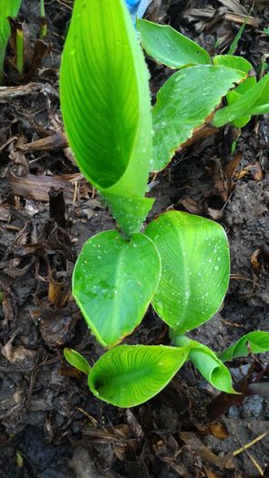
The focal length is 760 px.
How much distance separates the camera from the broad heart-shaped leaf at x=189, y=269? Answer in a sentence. The distance between the lens and the broad heart-shaped leaf at x=189, y=269 is 75.3 cm.
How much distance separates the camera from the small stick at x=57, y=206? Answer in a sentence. The distance between the lens and the small stick at x=57, y=206 is 83.2 cm.
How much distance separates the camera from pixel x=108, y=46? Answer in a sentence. The distance between the lens and pixel x=108, y=46 is 61.5 cm.
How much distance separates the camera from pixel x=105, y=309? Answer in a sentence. The distance between the lens and pixel x=105, y=309 is 63.7 cm.
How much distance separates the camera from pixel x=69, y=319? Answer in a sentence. The distance between the lens and pixel x=69, y=319 is 81.5 cm.
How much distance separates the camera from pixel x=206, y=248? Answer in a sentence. The distance between the lens and pixel x=206, y=248 is 75.8 cm.
